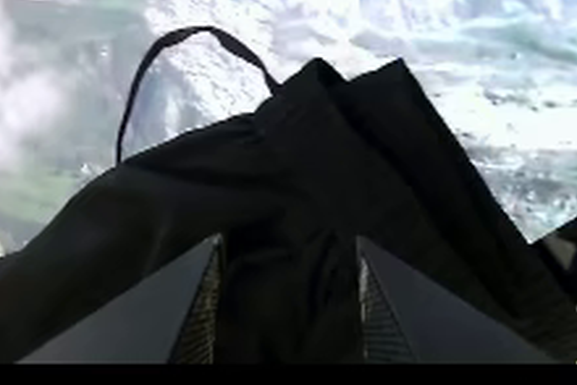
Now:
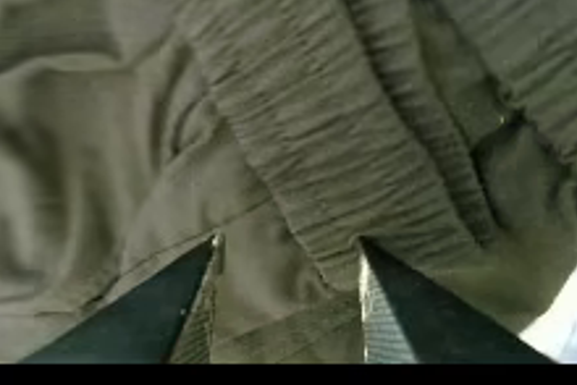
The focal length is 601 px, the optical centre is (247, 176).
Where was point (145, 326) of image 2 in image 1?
on the gripper
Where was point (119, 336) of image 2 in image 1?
on the gripper
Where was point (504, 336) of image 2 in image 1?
on the gripper
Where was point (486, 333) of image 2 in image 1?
on the gripper
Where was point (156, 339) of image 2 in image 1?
on the gripper
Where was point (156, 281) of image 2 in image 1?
on the gripper
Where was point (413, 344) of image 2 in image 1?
on the gripper
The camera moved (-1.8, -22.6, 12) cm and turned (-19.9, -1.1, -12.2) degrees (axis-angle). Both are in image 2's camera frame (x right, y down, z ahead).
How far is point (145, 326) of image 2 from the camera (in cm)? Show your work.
In image 1: it moves with the camera, so can't triangulate
Depth ≈ 11.6 cm
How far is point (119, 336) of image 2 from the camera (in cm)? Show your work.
In image 1: it moves with the camera, so can't triangulate
Depth ≈ 11.1 cm
